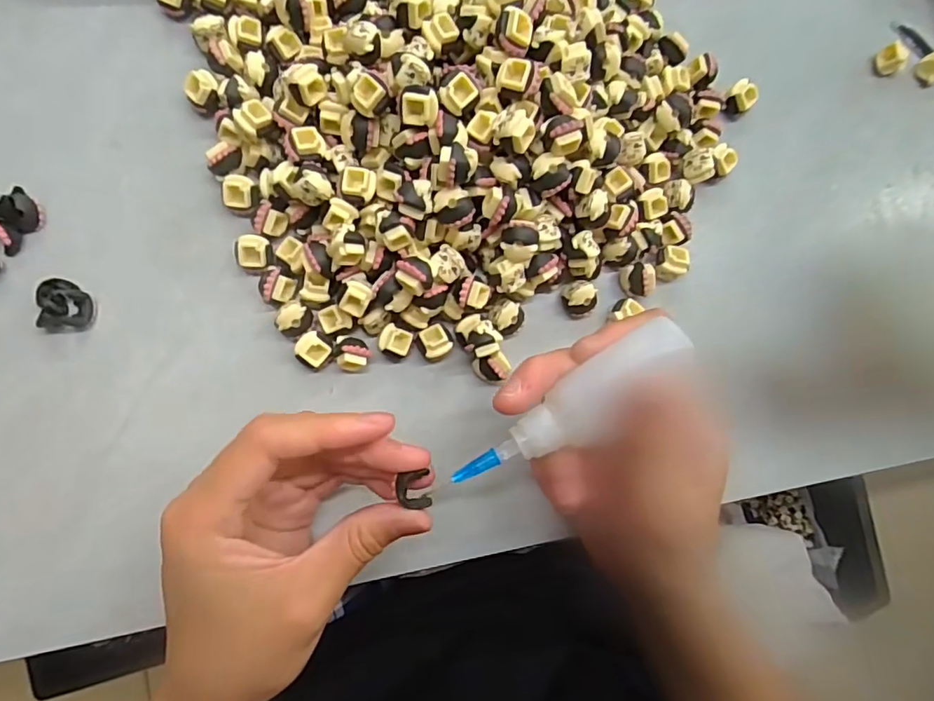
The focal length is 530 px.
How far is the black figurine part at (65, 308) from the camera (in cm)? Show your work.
Edges: (37, 304), (95, 304)
Actual size ≈ 2.5 cm
Apparent size = 95 - 37 = 58 px
Distance from the camera = focal length * actual size / apparent size = 530 * 2.5 / 58 = 22.8 cm
